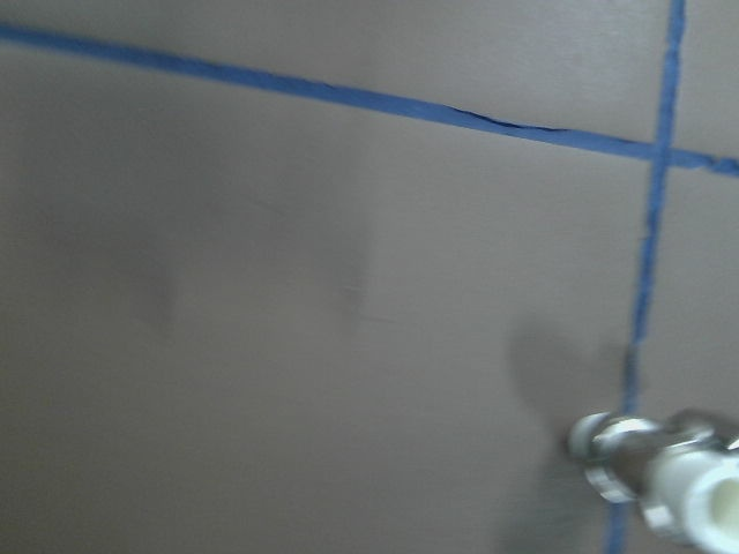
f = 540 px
What's the distance from my viewpoint to the spot at pixel (737, 498), in cm? Leave out the unit.
18.9
how far apart the spot at pixel (9, 75) and the spot at pixel (106, 519)
Report lengths in cm. Leave out the unit.
23.9
From the camera, how far is the spot at pixel (576, 366), in cm? Leave out the unit.
28.8
Estimate the distance between the camera and the spot at pixel (395, 496). Report lengths in cm. Leave out the unit.
28.3
Could you estimate how far the spot at pixel (106, 519) is from the camera, in cm? Leave out the unit.
27.7
How far from the camera would you say the spot at pixel (360, 60) is, in cm? Leave out the unit.
28.8
